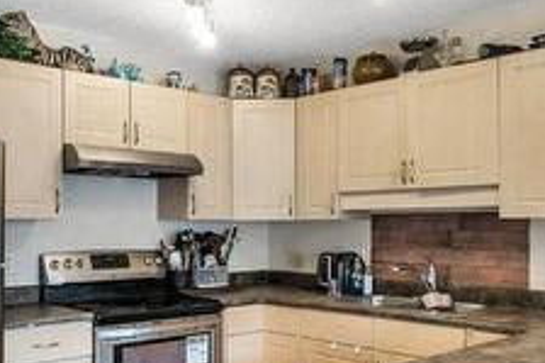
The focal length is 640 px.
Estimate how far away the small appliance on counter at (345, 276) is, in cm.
390.6
